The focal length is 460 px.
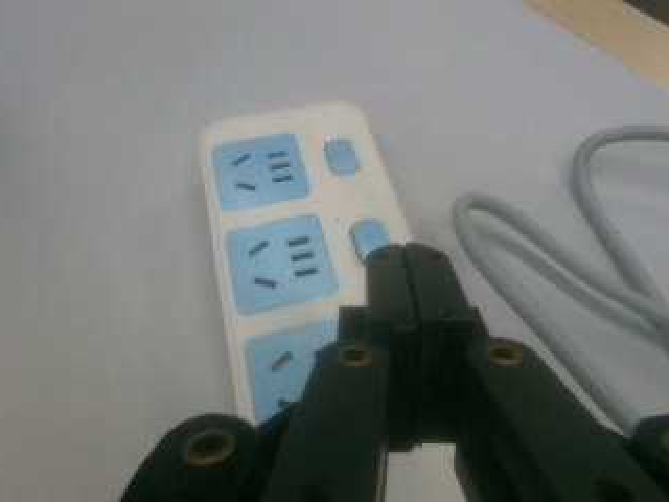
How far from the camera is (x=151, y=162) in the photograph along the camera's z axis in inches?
8.61

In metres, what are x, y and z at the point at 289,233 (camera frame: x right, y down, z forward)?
(-0.016, -0.006, 0.166)

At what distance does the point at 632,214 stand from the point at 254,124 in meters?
0.179

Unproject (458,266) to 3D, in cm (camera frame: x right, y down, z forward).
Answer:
(5.4, 0.7, 19.3)

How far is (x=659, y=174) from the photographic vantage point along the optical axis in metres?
0.217

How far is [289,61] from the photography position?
253 mm

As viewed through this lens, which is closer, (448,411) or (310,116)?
(448,411)

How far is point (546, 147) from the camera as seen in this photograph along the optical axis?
225 millimetres

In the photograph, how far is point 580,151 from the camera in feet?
0.685

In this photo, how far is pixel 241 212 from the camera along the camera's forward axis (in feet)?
0.561

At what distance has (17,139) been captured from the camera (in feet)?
0.738

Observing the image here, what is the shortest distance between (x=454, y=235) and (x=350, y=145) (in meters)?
0.061

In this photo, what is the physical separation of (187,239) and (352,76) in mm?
126

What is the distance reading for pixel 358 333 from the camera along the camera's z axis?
0.088m

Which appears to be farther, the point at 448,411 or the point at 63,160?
the point at 63,160

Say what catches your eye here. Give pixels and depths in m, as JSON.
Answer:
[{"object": "strip", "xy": [270, 241], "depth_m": 0.165}]

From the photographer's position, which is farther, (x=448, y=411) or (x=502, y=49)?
(x=502, y=49)

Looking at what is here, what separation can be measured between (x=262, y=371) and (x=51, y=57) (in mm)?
221
